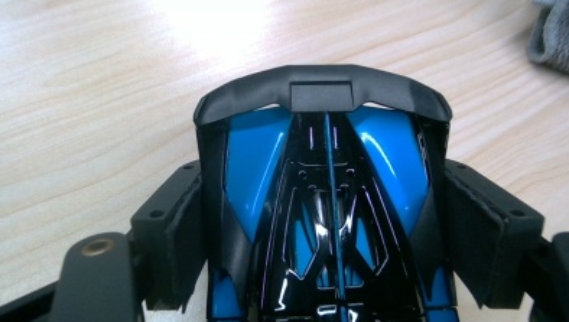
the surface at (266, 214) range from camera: 0.078 m
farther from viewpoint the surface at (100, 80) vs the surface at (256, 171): the surface at (100, 80)
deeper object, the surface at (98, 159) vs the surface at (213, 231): the surface at (98, 159)
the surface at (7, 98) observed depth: 0.146 m
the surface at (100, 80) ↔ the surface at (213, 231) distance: 0.120 m
